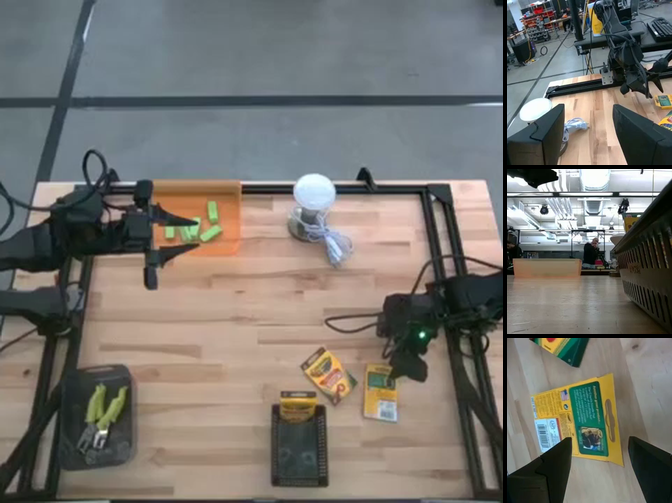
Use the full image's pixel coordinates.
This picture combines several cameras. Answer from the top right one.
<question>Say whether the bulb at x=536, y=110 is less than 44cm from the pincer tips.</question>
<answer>Yes</answer>
